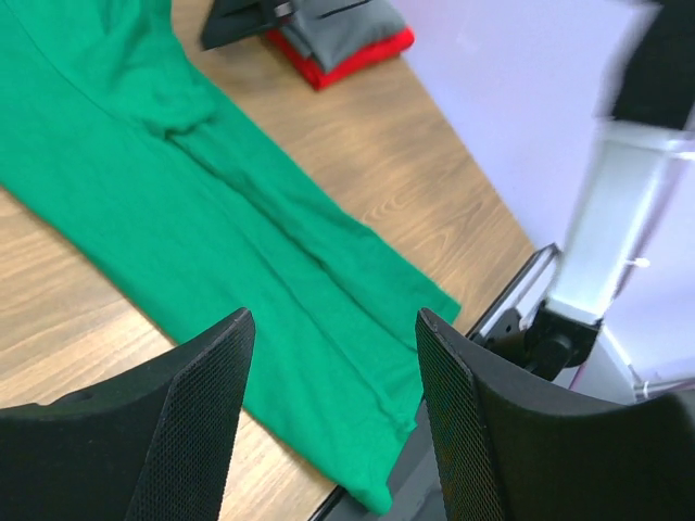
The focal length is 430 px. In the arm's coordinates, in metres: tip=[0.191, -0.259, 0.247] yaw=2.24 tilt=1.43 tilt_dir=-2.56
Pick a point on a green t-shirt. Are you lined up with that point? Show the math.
Green t-shirt: at (124, 147)
Spot straight below the gripper: (175, 419)
Error right in the image: about -0.091 m
Error up in the image: about 0.220 m
Image right, in the arm's axes = (cos(yaw), sin(yaw)) = (cos(2.24), sin(2.24)) = (-0.620, 0.784)
Image up, in the arm's axes = (-sin(yaw), cos(yaw)) = (-0.784, -0.620)
Move = error right * image right + error up * image up = -0.091 * (-0.620, 0.784) + 0.220 * (-0.784, -0.620) = (-0.116, -0.208) m
Target = tip + move = (0.191, -0.259) + (-0.116, -0.208) = (0.075, -0.467) m
Distance to move = sqrt((-0.116)^2 + (-0.208)^2) = 0.238 m
Lined up (within 0.02 m)? 0.238 >= 0.02, so no
